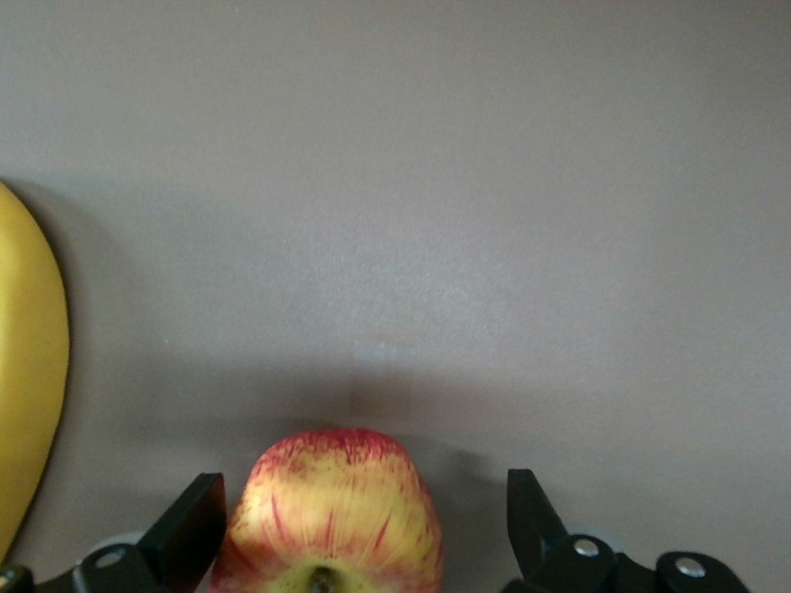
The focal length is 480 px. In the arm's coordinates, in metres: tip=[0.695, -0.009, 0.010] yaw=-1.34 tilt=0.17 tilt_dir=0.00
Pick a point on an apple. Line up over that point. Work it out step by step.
Apple: pixel (334, 515)
Spot straight below the gripper: (369, 482)
Gap right in the image ~ -0.009 m
Gap up in the image ~ 0.001 m
Image right, in the arm's axes = (cos(yaw), sin(yaw)) = (cos(-1.34), sin(-1.34)) = (0.229, -0.973)
Image up, in the arm's axes = (-sin(yaw), cos(yaw)) = (0.973, 0.229)
Move = gap right * image right + gap up * image up = -0.009 * (0.229, -0.973) + 0.001 * (0.973, 0.229) = (-0.001, 0.009) m
Goal = tip + move = (0.695, -0.009) + (-0.001, 0.009) = (0.694, 0.000) m
Distance to move = sqrt((-0.001)**2 + 0.009**2) = 0.009 m
Lined up before moving (within 0.02 m)? 0.009 < 0.02, so yes
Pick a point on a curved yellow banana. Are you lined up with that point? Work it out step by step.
Curved yellow banana: pixel (33, 320)
Spot straight below the gripper: (369, 482)
Gap right in the image ~ -0.118 m
Gap up in the image ~ 0.058 m
Image right, in the arm's axes = (cos(yaw), sin(yaw)) = (cos(-1.34), sin(-1.34)) = (0.229, -0.973)
Image up, in the arm's axes = (-sin(yaw), cos(yaw)) = (0.973, 0.229)
Move = gap right * image right + gap up * image up = -0.118 * (0.229, -0.973) + 0.058 * (0.973, 0.229) = (0.029, 0.128) m
Goal = tip + move = (0.695, -0.009) + (0.029, 0.128) = (0.724, 0.119) m
Distance to move = sqrt(0.029**2 + 0.128**2) = 0.131 m
Lined up (within 0.02 m)? 0.131 >= 0.02, so no
